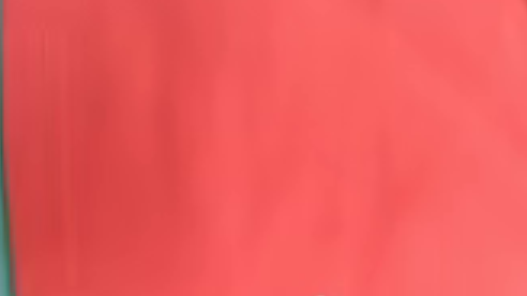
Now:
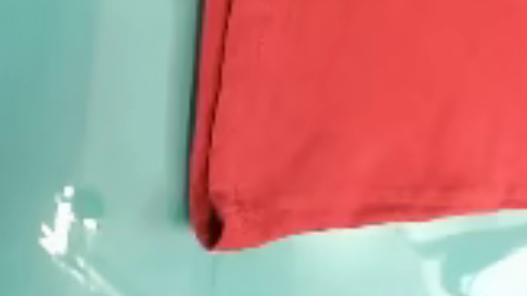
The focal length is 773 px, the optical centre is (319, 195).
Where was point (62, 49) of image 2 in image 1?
out of view
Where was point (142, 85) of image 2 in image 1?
out of view
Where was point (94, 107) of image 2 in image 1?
out of view
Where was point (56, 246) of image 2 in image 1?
out of view
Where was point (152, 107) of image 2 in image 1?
out of view
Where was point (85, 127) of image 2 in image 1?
out of view
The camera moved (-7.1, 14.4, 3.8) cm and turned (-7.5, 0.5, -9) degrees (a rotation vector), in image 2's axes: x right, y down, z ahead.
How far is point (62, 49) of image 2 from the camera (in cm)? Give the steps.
In image 1: out of view, so can't triangulate
Estimated depth ~ 24.2 cm
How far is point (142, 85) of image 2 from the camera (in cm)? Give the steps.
In image 1: out of view, so can't triangulate
Estimated depth ~ 26.2 cm
